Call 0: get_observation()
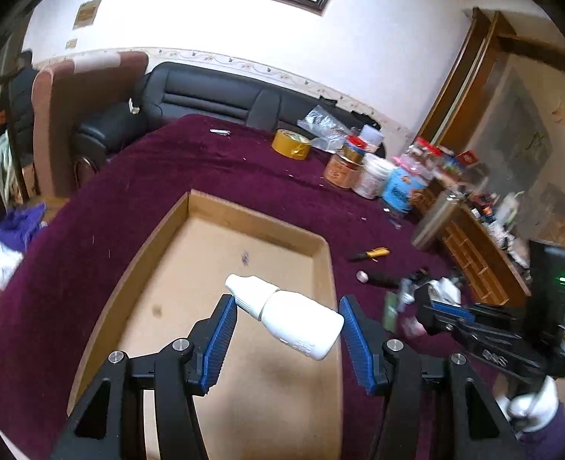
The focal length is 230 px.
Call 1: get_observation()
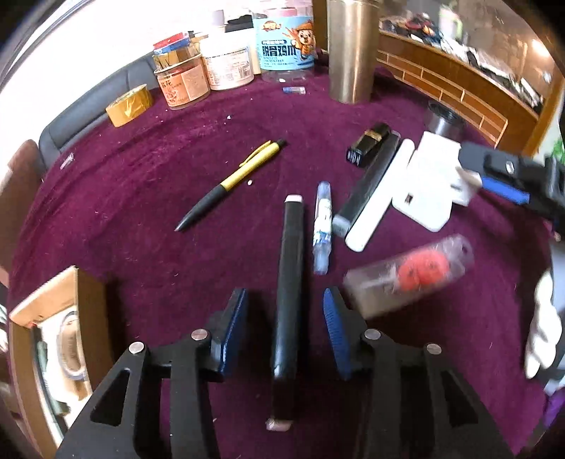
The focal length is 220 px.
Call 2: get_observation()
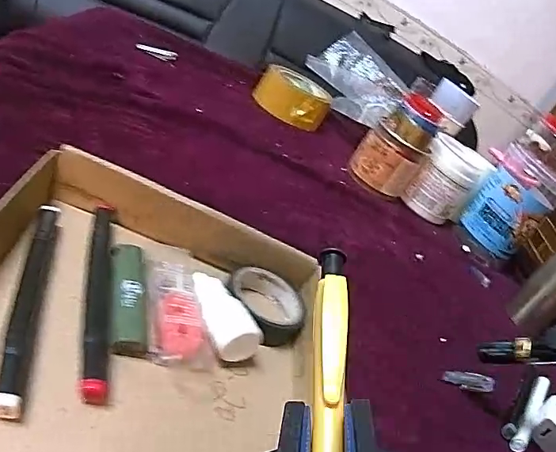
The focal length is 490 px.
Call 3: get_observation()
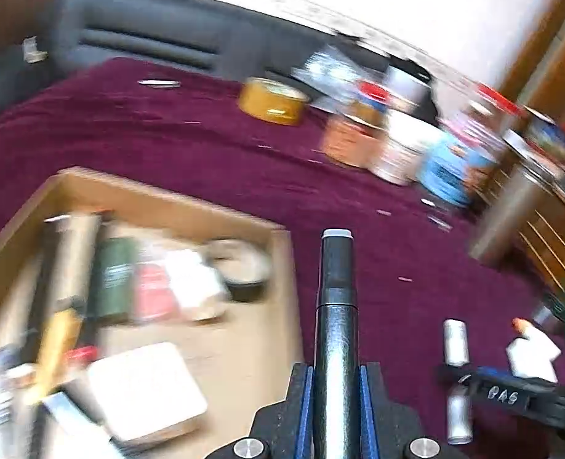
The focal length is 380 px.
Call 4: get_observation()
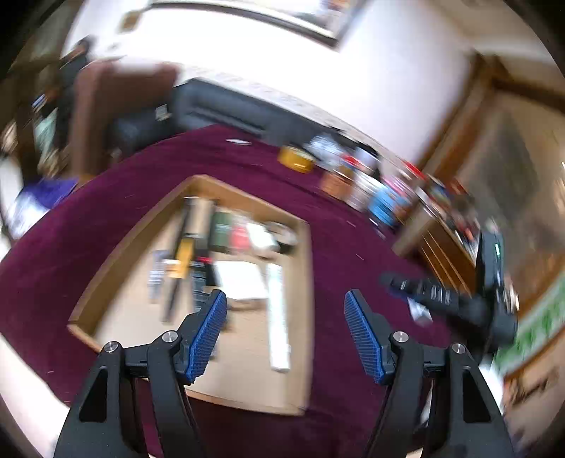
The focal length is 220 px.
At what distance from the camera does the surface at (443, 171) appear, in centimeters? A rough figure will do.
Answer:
The camera sees the surface at (443, 171) at a depth of 125 cm.
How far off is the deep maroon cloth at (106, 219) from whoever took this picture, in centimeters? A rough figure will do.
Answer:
The deep maroon cloth at (106, 219) appears at a camera distance of 21 cm.
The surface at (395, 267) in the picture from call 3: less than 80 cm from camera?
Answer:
yes
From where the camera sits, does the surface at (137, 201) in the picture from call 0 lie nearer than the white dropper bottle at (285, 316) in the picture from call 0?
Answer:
no
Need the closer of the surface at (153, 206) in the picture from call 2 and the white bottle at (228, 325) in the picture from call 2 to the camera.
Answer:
Between the surface at (153, 206) in the picture from call 2 and the white bottle at (228, 325) in the picture from call 2, the lens is nearest to the white bottle at (228, 325) in the picture from call 2.
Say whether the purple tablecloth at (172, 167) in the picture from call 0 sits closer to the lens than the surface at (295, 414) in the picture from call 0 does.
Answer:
no
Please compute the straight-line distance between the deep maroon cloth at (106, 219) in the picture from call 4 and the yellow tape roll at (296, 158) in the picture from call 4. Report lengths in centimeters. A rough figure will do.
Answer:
In the real scene, the deep maroon cloth at (106, 219) in the picture from call 4 and the yellow tape roll at (296, 158) in the picture from call 4 are separated by 57 cm, point to point.
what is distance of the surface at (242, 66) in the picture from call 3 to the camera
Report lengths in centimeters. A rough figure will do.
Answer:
The range from the camera to the surface at (242, 66) in the picture from call 3 is 139 cm.
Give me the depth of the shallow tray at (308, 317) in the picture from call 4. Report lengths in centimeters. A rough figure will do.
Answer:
The estimated depth of the shallow tray at (308, 317) in the picture from call 4 from the camera is 23 cm.
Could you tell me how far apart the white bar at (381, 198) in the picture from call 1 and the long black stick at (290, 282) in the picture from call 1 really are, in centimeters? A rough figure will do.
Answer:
The vector from the white bar at (381, 198) in the picture from call 1 to the long black stick at (290, 282) in the picture from call 1 has a length of 9 cm.
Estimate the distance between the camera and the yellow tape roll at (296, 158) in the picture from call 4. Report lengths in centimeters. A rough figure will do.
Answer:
From the lens, the yellow tape roll at (296, 158) in the picture from call 4 is about 66 cm away.
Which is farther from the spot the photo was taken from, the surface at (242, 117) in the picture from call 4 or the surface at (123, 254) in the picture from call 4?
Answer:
Between the surface at (242, 117) in the picture from call 4 and the surface at (123, 254) in the picture from call 4, the more distant from the lens is the surface at (242, 117) in the picture from call 4.
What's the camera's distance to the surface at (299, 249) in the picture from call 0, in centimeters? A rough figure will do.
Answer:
The surface at (299, 249) in the picture from call 0 is at a depth of 32 cm.
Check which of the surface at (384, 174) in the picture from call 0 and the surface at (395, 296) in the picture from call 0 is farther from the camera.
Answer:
Of the surface at (384, 174) in the picture from call 0 and the surface at (395, 296) in the picture from call 0, the one with the larger depth is the surface at (384, 174) in the picture from call 0.
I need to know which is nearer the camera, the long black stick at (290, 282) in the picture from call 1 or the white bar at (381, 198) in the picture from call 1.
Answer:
Of the long black stick at (290, 282) in the picture from call 1 and the white bar at (381, 198) in the picture from call 1, the camera is closer to the long black stick.
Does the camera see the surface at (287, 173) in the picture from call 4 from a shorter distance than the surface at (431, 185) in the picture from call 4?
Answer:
yes
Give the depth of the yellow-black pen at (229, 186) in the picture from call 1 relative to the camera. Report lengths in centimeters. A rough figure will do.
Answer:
The yellow-black pen at (229, 186) in the picture from call 1 sits 17 cm from the camera.
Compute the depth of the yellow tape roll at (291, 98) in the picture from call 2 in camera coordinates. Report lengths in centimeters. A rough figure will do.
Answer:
The yellow tape roll at (291, 98) in the picture from call 2 has a depth from the camera of 65 cm.
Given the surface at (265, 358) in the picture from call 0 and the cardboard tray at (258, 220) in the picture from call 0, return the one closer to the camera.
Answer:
Between the surface at (265, 358) in the picture from call 0 and the cardboard tray at (258, 220) in the picture from call 0, the one more in the foreground is the surface at (265, 358) in the picture from call 0.
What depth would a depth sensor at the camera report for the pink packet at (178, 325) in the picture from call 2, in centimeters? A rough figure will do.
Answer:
The pink packet at (178, 325) in the picture from call 2 appears at a camera distance of 26 cm.
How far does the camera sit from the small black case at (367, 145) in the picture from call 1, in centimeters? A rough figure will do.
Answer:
In camera coordinates, the small black case at (367, 145) in the picture from call 1 has a depth of 17 cm.
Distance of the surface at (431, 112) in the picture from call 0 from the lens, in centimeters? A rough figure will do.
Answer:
The camera sees the surface at (431, 112) in the picture from call 0 at a depth of 132 cm.
